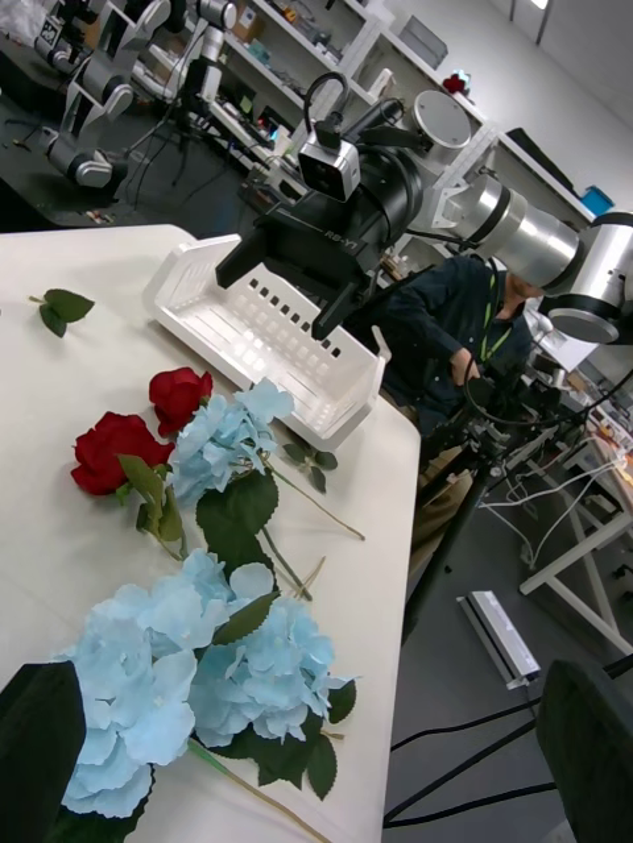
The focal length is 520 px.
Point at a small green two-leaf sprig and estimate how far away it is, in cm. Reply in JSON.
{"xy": [56, 311], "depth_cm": 62.1}
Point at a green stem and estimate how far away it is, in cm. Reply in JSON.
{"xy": [289, 484], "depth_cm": 68.5}
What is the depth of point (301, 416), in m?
0.85
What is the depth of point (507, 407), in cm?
114.6
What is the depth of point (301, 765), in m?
0.42
